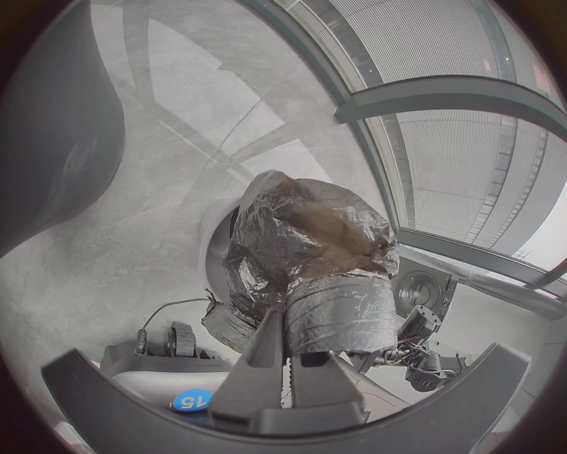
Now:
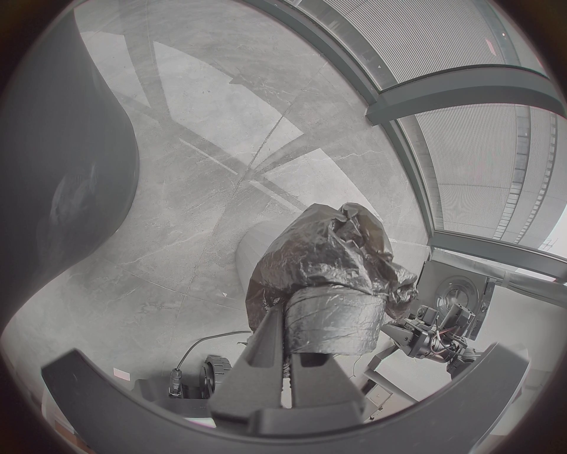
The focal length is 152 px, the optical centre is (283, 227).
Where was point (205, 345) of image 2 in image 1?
[169, 310]
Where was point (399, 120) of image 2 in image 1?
[367, 120]
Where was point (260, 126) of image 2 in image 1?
[230, 116]
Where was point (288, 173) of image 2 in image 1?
[252, 158]
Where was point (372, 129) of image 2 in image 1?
[339, 127]
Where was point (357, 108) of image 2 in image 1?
[326, 106]
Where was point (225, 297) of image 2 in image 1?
[189, 263]
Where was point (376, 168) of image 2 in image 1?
[339, 162]
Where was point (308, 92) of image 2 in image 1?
[279, 89]
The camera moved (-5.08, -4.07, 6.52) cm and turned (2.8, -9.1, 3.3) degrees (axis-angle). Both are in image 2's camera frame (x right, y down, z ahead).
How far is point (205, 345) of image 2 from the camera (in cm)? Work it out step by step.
Match in image 1: (169, 310)
Lens distortion: too large to triangulate
Depth ≈ 34.1 cm
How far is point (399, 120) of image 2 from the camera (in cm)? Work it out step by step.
Match in image 1: (367, 120)
Lens distortion: too large to triangulate
Depth ≈ 54.1 cm
